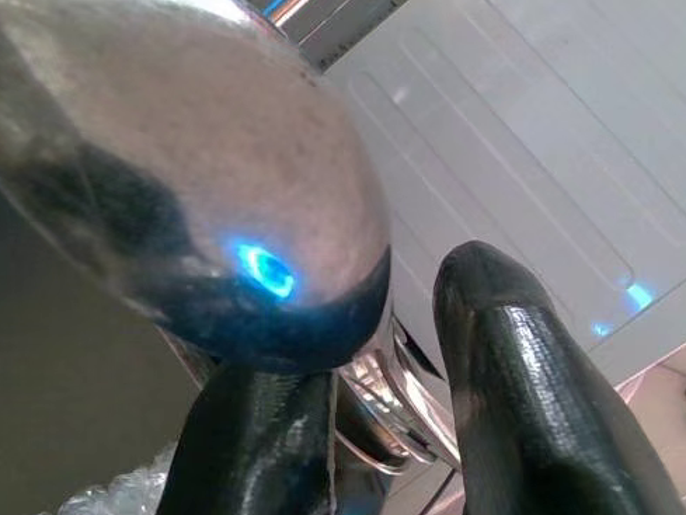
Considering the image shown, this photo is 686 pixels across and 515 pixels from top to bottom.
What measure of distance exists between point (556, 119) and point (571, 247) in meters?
0.111

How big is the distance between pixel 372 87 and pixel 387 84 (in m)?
0.014

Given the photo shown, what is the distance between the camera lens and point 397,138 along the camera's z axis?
0.507 m

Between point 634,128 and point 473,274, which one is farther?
point 634,128

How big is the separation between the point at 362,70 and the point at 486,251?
456 millimetres

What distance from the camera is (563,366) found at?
0.063 m

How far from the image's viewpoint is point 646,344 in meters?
0.451

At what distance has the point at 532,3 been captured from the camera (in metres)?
0.493

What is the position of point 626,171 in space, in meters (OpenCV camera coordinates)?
(0.236, -0.072, 0.462)

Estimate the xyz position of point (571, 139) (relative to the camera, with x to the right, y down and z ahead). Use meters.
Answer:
(0.196, -0.101, 0.475)

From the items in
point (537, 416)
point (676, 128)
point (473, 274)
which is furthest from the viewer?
point (676, 128)

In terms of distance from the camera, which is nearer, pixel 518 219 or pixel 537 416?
pixel 537 416

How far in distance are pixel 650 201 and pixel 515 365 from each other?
1.505 ft

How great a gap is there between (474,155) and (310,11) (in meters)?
0.185

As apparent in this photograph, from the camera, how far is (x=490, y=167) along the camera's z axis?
1.605ft

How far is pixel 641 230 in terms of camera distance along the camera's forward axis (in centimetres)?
45.5

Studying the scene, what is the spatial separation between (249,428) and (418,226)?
450 mm

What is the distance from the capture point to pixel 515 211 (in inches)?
18.98

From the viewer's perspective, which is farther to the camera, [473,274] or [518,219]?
[518,219]

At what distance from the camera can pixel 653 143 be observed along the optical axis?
0.459 meters

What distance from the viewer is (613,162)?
0.465m

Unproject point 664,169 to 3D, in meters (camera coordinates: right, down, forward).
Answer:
(0.265, -0.073, 0.455)

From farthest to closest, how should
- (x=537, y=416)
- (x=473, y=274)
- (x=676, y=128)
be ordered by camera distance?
(x=676, y=128)
(x=473, y=274)
(x=537, y=416)
